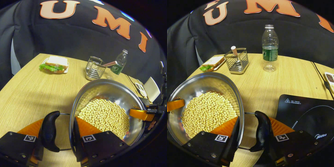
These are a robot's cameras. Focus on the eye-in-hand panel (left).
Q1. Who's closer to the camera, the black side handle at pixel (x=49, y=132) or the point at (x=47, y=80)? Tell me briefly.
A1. Looks like the black side handle at pixel (x=49, y=132).

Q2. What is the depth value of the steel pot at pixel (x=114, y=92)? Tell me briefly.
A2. Roughly 237 mm.

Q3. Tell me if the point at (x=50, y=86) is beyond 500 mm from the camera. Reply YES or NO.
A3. NO

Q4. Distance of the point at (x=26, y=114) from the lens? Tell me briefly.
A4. It's about 120 mm away.

